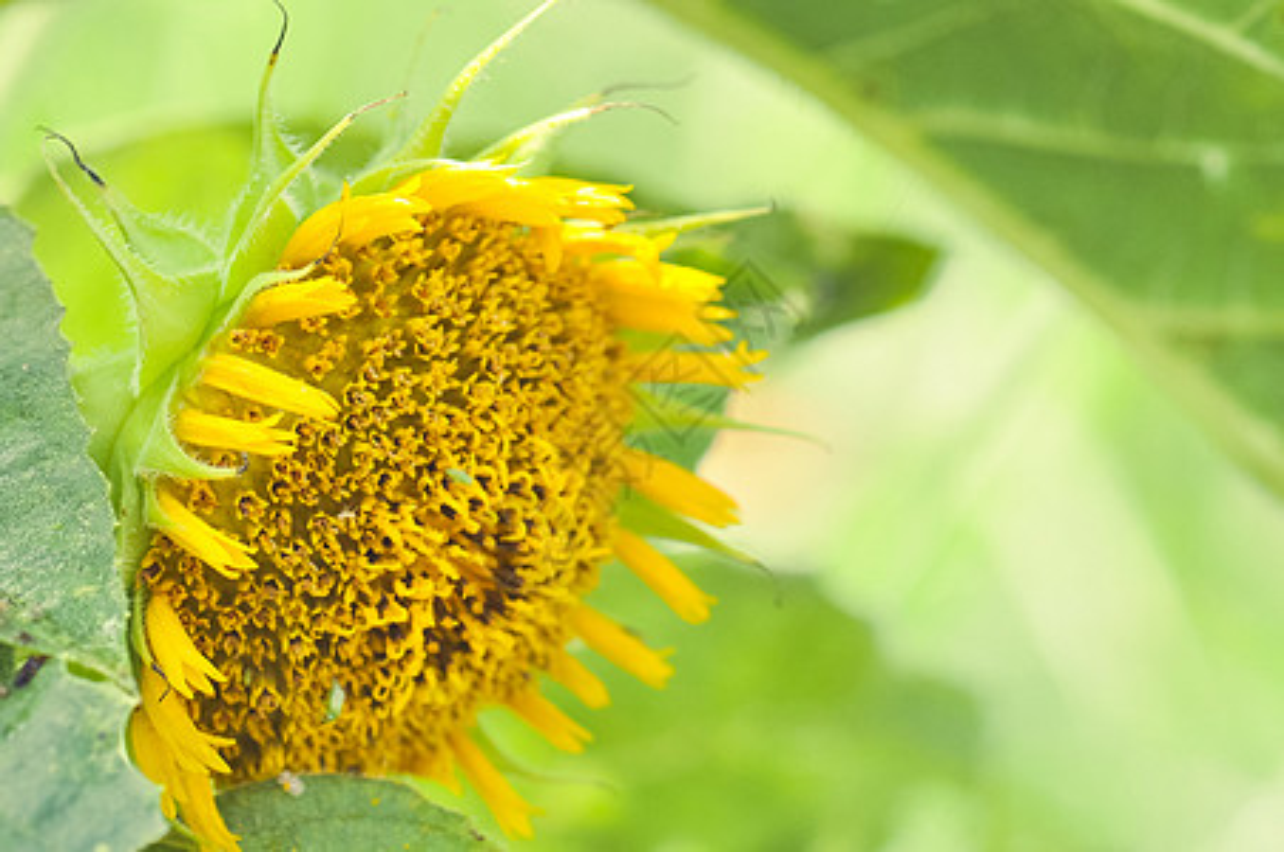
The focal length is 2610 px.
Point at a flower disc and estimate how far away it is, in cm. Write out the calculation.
Pixel: (401, 498)
Edges: (265, 776), (532, 237)
Span in the image = sqrt((532 - 265)^2 + (776 - 237)^2) = 602 px
True span ≈ 12.8 cm
Distance from the camera = focal length * true span / span in the image = 2610 * 12.8 / 602 = 55.5 cm
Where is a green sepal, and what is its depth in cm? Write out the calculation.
Pixel: (149, 282)
Edges: (52, 160), (186, 350)
Span in the image = sqrt((186 - 52)^2 + (350 - 160)^2) = 232 px
True span ≈ 4.8 cm
Distance from the camera = focal length * true span / span in the image = 2610 * 4.8 / 232 = 54.0 cm
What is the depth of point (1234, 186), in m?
0.714
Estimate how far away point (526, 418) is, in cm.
56.8
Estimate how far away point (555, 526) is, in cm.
57.8
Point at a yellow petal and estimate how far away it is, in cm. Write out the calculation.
Pixel: (353, 225)
Edges: (282, 254), (421, 203)
Span in the image = sqrt((421 - 282)^2 + (254 - 203)^2) = 148 px
True span ≈ 3.1 cm
Distance from the camera = focal length * true span / span in the image = 2610 * 3.1 / 148 = 54.7 cm
